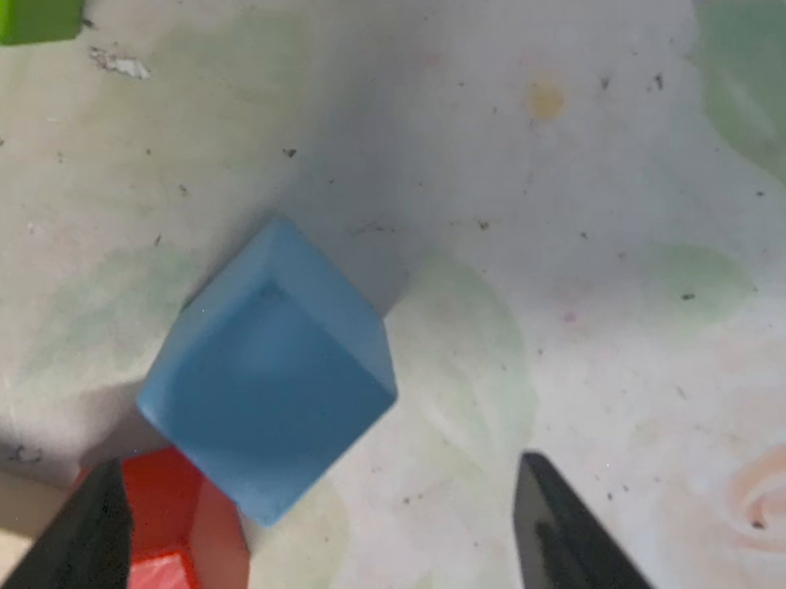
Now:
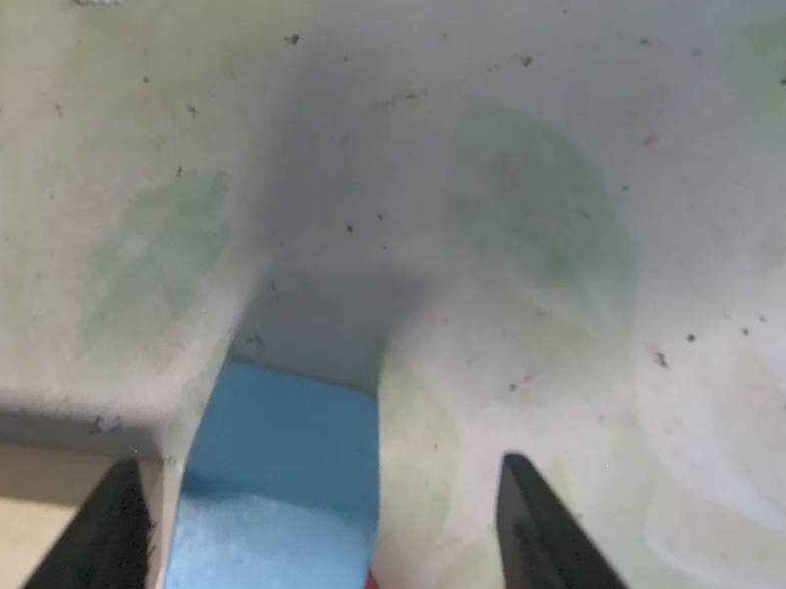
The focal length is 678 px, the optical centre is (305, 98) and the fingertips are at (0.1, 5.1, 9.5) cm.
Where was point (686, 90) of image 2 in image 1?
[606, 283]
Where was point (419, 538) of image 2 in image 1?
out of view
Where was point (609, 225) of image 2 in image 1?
[520, 380]
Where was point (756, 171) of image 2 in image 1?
[647, 364]
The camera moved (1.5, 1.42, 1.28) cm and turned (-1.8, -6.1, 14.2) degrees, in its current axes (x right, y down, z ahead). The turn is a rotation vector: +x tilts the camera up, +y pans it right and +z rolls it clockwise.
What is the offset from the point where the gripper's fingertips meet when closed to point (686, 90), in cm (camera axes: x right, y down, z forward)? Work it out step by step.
Same point in image 1: (606, 283)
Lens distortion: small, but non-square pixels can throw off triangulation
Estimated depth ≈ 11.5 cm
Right of the camera = (x − centre x) × depth ÷ focal length = (686 − 305) × 11.5 ÷ 678 = 6.5 cm
Down from the camera = (y − centre y) × depth ÷ focal length = (90 − 98) × 11.5 ÷ 678 = -0.1 cm
From the fingertips = (right, down, depth) − fingertips = (6.5, -0.1, 11.5) − (0.1, 5.1, 9.5) = (6.4, -5.2, 2.0) cm
If I closed now, would that point be between the fingertips? no
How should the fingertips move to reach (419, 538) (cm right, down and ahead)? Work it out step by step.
Same point in image 1: out of view, so can't triangulate
Estimated depth ≈ 13.3 cm
Right of the camera ≈ 2.2 cm
Down from the camera ≈ 8.0 cm
From the fingertips = (right, down, depth) − fingertips = (2.2, 8.0, 13.3) − (0.1, 5.1, 9.5) = (2.1, 2.9, 3.8) cm
If I closed now, would that point be between the fingertips? no
